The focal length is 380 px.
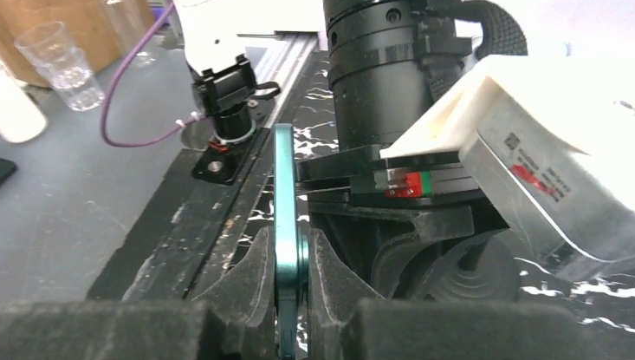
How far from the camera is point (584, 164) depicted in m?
0.072

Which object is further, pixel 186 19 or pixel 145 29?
pixel 145 29

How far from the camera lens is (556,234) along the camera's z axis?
78 mm

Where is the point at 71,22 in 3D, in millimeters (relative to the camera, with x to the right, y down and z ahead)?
(-464, -297, 680)

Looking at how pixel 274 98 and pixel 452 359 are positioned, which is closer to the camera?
pixel 452 359

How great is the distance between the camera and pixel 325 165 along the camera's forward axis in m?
0.164

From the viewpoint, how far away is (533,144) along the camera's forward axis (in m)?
0.080

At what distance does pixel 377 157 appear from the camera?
129 millimetres

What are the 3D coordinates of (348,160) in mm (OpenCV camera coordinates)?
(12, -8, 145)

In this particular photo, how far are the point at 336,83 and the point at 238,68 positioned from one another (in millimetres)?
346

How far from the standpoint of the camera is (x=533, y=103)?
7.8 centimetres

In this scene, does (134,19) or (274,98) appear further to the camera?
(134,19)

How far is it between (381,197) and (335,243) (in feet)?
0.197

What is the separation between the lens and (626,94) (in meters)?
0.076

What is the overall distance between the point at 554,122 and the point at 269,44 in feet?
2.568

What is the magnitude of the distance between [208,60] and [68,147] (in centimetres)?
35.4

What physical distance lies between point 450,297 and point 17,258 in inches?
21.54

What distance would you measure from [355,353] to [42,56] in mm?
777

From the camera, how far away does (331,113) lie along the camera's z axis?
62.1 cm

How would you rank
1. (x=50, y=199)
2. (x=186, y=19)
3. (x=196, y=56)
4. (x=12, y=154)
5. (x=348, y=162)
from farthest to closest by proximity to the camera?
(x=12, y=154) > (x=50, y=199) > (x=196, y=56) > (x=186, y=19) > (x=348, y=162)

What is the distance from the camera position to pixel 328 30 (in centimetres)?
17.1

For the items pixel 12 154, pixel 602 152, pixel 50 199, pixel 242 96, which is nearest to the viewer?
pixel 602 152

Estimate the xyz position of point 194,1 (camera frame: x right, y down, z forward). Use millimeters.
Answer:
(-136, -196, 407)
